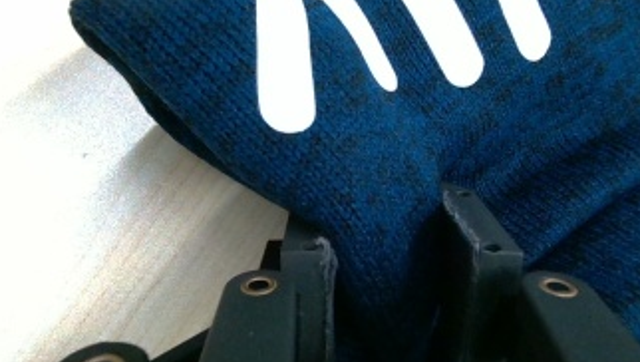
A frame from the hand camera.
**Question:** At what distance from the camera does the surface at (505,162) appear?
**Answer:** 10.5 centimeters

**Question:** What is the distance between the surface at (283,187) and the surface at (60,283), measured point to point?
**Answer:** 5.7 centimeters

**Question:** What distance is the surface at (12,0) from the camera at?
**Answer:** 10.9 centimeters

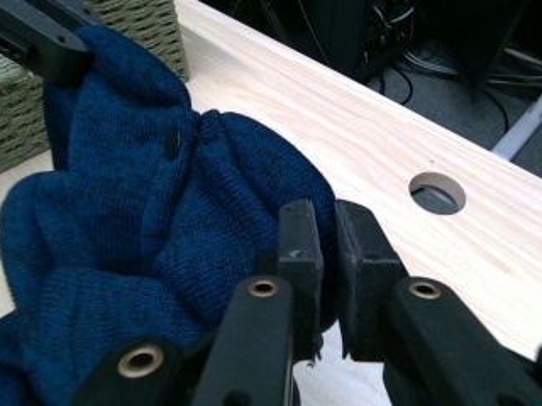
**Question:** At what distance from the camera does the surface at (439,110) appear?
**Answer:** 144.9 centimeters

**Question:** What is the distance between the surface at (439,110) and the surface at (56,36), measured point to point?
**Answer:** 154.1 centimeters

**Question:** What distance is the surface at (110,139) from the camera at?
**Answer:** 13.6 centimeters

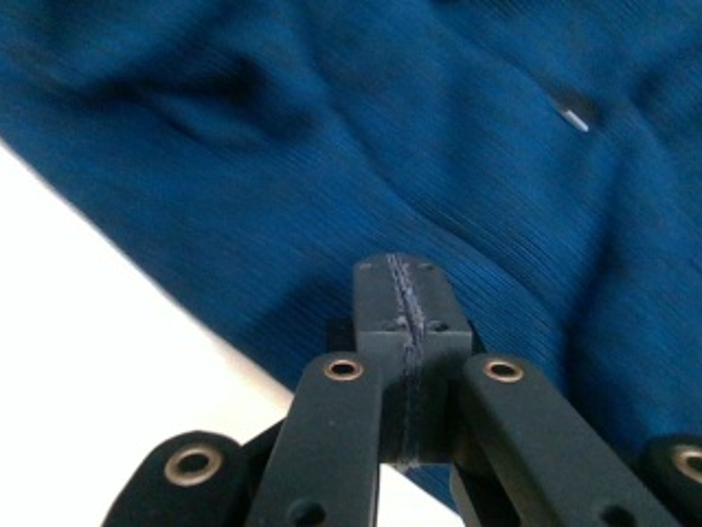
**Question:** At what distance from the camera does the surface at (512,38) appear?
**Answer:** 16.1 centimeters

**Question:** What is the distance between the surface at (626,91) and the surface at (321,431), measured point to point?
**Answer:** 16.6 centimeters

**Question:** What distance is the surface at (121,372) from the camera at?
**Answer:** 11.8 centimeters

